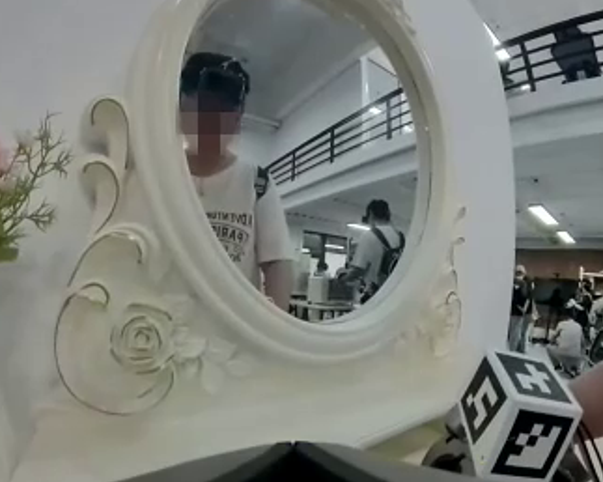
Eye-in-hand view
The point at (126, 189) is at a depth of 24.5 cm.
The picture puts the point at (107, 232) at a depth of 23.3 cm.
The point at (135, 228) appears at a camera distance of 24.4 cm.
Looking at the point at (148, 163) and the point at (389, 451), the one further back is the point at (389, 451).
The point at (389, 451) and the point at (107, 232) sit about 45.5 cm from each other.
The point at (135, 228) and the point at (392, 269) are 41.2 cm apart.
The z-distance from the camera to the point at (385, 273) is 48.5 cm.
